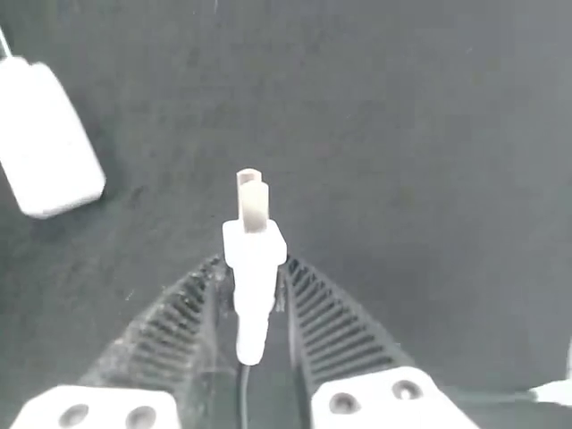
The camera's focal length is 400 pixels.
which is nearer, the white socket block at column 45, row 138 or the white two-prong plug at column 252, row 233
white two-prong plug

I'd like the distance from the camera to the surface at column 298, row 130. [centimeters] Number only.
20.8

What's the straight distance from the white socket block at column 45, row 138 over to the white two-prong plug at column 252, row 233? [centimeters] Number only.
10.3

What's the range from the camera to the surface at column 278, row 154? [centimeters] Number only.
20.5

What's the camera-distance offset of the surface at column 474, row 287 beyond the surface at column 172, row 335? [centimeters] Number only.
14.4

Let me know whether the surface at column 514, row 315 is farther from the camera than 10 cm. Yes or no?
yes

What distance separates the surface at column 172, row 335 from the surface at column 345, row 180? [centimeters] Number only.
14.3

